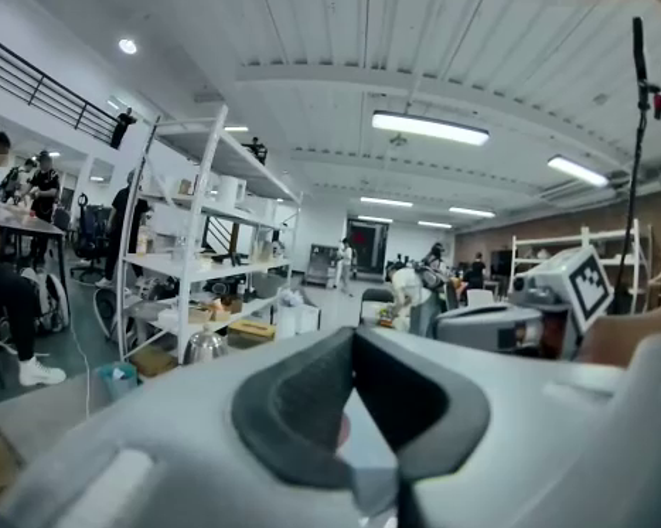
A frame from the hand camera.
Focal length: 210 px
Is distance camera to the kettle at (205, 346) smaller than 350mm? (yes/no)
no
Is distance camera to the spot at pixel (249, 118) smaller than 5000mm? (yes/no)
yes
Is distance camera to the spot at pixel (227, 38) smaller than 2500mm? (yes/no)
yes
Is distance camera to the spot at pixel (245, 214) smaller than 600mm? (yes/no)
no
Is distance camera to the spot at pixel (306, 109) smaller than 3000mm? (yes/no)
yes
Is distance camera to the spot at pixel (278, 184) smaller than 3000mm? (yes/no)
yes
